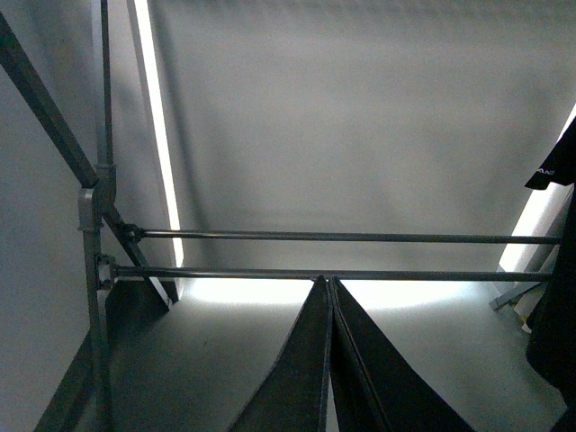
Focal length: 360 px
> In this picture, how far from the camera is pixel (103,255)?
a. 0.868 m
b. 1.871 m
a.
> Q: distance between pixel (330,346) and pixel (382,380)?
0.016 m.
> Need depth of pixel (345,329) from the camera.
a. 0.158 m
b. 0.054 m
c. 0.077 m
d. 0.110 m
c.
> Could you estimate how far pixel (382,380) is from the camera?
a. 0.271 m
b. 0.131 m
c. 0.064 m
c.
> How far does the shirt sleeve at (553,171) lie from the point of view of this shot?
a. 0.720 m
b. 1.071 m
a.
